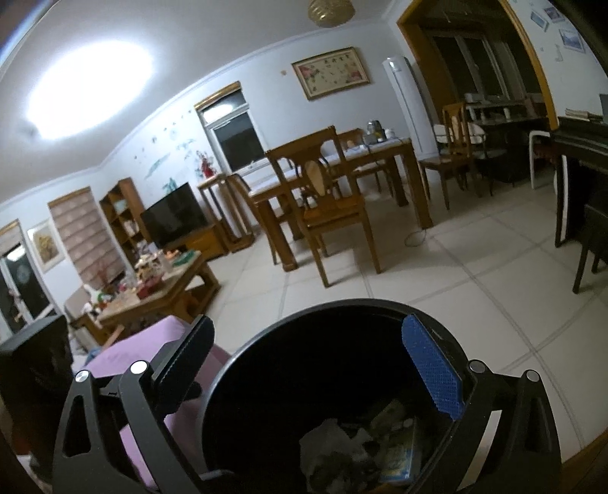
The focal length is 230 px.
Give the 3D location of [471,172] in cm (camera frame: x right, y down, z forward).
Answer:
(174.6, -86.9, 191.7)

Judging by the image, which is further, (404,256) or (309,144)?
(404,256)

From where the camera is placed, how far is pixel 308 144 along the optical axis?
1199 millimetres

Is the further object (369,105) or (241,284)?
(369,105)

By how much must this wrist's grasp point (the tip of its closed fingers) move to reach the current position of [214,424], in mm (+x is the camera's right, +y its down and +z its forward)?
(-107, 160, 77)

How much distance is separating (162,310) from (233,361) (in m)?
1.825

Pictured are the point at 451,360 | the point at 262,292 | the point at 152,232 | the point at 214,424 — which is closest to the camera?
the point at 451,360

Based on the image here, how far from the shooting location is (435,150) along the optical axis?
2.653 metres

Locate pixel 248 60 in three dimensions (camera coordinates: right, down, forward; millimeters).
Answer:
(-863, -2964, 2601)

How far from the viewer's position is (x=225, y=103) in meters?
2.995

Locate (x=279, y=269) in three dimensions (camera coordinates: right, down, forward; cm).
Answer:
(-25.6, 14.1, 229.2)

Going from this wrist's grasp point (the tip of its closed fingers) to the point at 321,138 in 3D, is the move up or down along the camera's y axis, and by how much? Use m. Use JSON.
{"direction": "up", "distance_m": 0.671}

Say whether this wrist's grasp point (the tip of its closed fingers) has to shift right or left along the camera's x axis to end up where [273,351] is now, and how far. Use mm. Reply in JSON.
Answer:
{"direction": "left", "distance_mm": 41}

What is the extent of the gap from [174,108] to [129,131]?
105.9 cm

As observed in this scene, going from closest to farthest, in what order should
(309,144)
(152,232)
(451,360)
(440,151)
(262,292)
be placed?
(451,360)
(309,144)
(262,292)
(440,151)
(152,232)

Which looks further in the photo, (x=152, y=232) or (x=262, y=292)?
(x=152, y=232)

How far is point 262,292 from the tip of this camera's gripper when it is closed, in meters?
1.951

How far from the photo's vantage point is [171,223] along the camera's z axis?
3.413 m

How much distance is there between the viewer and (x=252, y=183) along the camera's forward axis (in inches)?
139.90

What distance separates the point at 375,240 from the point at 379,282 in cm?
63.9

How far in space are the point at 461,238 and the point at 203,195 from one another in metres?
3.155

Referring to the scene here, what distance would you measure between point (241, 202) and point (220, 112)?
154.7 cm

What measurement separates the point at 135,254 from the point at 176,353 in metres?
4.939

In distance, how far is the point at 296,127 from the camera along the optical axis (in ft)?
10.220

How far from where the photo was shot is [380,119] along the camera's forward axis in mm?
2950

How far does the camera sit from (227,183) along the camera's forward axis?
10.777ft

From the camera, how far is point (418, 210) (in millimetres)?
1813
